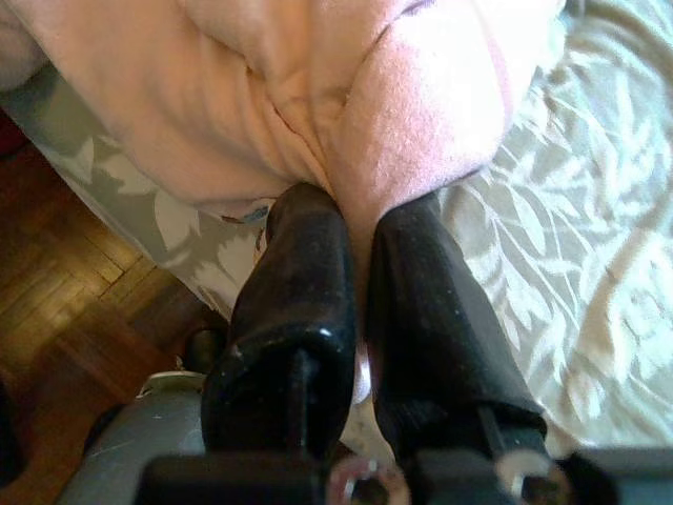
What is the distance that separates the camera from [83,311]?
0.667 metres

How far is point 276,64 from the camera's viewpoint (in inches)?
3.20

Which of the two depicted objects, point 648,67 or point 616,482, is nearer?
point 616,482

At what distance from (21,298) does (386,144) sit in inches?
30.63

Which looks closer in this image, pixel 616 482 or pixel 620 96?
pixel 616 482

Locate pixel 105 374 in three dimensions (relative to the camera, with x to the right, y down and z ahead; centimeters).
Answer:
(-36.6, 20.1, 66.1)

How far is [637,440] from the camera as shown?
0.201 meters

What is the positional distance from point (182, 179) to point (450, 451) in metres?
0.094

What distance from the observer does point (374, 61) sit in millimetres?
69

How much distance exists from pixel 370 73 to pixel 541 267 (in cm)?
15.5

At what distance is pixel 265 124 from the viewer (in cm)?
8.9

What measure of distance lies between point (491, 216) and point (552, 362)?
0.243 ft

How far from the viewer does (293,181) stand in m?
0.090

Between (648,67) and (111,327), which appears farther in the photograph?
(111,327)

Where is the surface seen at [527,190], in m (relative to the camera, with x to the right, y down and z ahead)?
(0.087, -0.026, 0.191)

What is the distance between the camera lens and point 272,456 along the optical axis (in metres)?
0.056

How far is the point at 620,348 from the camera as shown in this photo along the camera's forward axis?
200 mm
